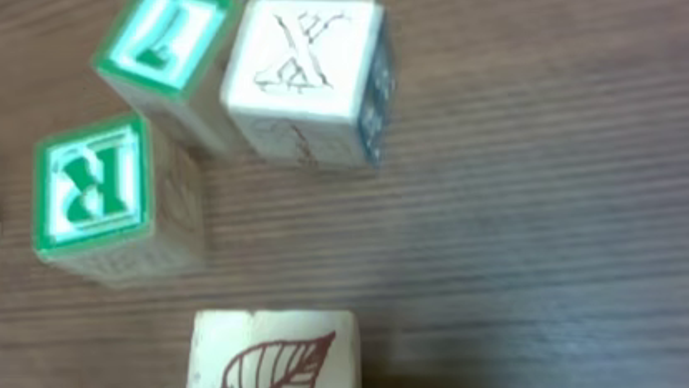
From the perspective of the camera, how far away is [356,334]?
3.71 inches

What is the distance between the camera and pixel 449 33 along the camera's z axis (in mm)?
146

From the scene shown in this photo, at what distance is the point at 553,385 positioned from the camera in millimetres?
112

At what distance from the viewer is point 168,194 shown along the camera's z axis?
4.73 inches

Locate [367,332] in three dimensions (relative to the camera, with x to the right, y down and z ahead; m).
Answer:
(0.005, 0.032, 0.122)

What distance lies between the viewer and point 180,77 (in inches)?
4.65

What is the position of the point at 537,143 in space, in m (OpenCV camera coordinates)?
(0.044, -0.012, 0.131)

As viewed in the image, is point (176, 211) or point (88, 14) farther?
point (88, 14)

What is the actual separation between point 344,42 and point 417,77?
34 mm

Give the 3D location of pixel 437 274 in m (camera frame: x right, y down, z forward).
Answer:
(0.021, 0.018, 0.124)

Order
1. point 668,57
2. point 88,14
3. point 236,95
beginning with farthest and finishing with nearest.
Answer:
1. point 88,14
2. point 668,57
3. point 236,95

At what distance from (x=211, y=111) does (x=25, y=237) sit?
7.3cm

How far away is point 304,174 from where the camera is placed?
13.9 cm

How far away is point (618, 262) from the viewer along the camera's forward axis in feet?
0.388

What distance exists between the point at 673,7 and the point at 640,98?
25 millimetres

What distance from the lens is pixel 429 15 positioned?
5.88 inches

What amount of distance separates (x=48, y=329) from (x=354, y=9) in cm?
11.4

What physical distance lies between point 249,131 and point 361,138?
0.026m

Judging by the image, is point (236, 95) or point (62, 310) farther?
point (62, 310)

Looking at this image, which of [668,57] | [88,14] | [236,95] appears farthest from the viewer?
[88,14]

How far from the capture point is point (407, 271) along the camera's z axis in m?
0.126

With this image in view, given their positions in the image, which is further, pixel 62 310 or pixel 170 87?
pixel 62 310

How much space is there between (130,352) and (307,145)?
6.9 cm
